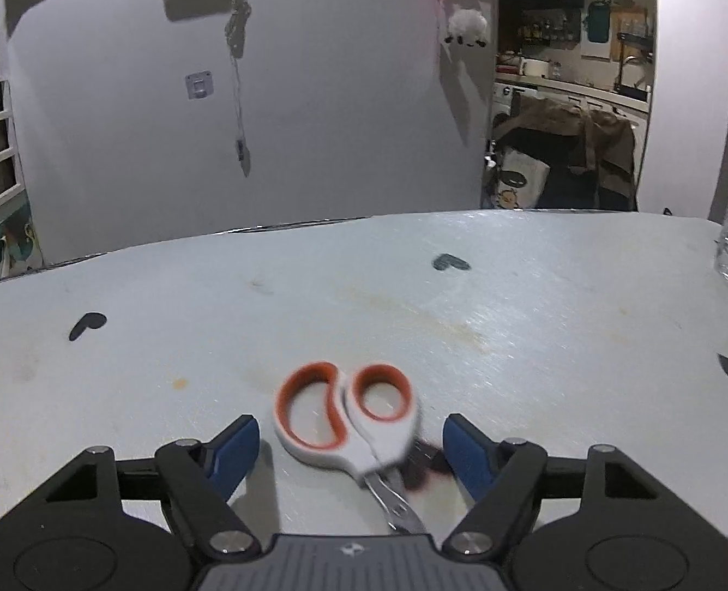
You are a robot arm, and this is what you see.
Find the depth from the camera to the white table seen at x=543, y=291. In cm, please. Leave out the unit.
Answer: 26.2
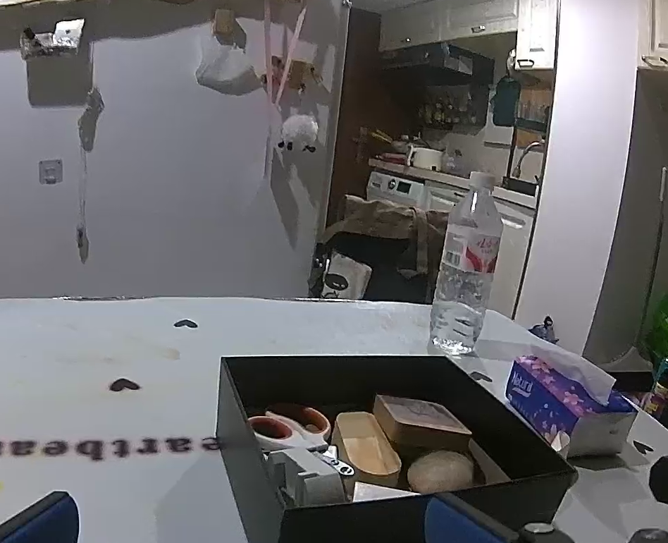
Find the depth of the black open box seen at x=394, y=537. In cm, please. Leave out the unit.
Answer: 24.9
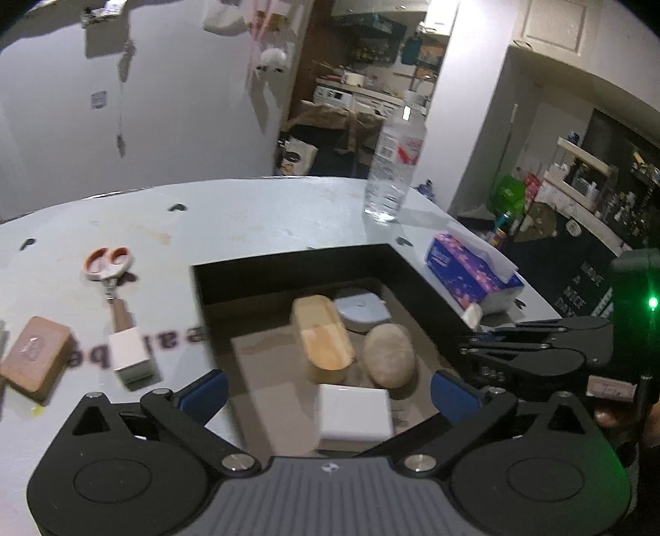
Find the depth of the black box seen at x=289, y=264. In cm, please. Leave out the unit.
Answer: 26.9
